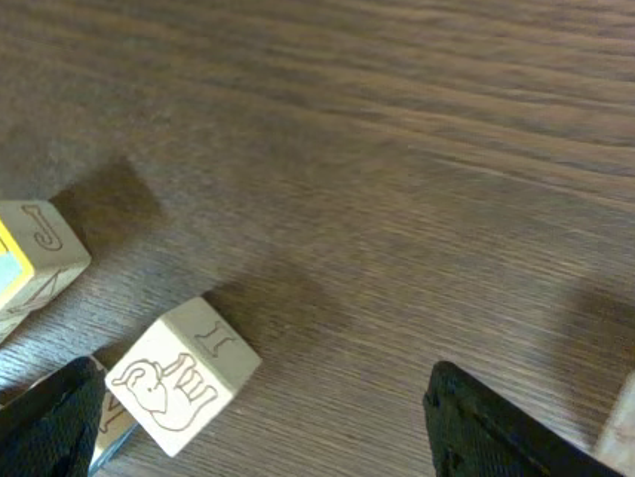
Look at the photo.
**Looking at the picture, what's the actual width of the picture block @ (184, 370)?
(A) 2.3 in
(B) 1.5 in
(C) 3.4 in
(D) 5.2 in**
(B) 1.5 in

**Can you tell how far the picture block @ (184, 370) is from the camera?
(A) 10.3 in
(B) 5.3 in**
(B) 5.3 in

